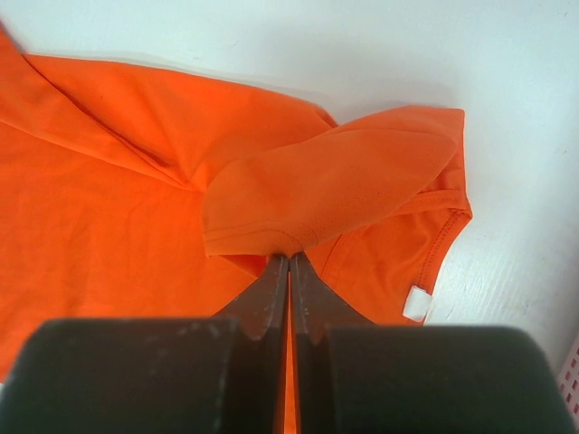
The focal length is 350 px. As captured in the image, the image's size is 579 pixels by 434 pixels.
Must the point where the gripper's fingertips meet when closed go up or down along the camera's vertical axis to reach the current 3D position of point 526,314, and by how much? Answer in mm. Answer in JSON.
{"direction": "down", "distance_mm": 55}

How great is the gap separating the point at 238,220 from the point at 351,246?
0.145m

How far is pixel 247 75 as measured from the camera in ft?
0.976

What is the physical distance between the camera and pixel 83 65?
311mm

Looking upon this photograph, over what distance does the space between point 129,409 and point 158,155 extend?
29.9cm

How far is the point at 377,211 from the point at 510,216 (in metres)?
0.165

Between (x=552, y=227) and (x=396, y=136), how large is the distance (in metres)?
0.166

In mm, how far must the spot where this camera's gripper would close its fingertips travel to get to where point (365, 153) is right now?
75

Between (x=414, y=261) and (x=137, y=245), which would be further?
(x=137, y=245)

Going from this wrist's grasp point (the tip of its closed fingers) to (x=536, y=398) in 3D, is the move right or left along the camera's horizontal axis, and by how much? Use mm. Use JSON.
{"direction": "right", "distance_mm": 22}

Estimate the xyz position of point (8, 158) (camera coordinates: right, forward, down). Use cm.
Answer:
(-27.6, 34.2, -6.2)

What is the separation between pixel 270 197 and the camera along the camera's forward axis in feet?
0.550

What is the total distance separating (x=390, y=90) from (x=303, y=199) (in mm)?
165

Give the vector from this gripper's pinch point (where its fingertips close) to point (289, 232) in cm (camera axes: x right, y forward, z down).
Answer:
(0.1, 0.2, -1.3)

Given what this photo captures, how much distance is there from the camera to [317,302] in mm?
90

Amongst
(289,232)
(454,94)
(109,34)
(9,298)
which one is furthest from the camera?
(9,298)

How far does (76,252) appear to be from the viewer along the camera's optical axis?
338 millimetres

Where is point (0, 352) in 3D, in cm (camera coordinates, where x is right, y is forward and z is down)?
(-29.8, 36.0, 13.4)

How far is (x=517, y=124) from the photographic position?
265 mm

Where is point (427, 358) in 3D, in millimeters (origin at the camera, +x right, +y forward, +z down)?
(12, 32, 12)

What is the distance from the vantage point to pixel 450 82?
270mm

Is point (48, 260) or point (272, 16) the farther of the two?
point (48, 260)

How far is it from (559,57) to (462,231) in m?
0.143

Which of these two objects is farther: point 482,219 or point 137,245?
point 137,245

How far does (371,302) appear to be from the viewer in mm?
290

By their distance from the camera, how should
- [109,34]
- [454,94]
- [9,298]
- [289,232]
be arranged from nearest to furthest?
[289,232], [454,94], [109,34], [9,298]

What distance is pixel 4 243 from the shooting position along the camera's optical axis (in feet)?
1.156
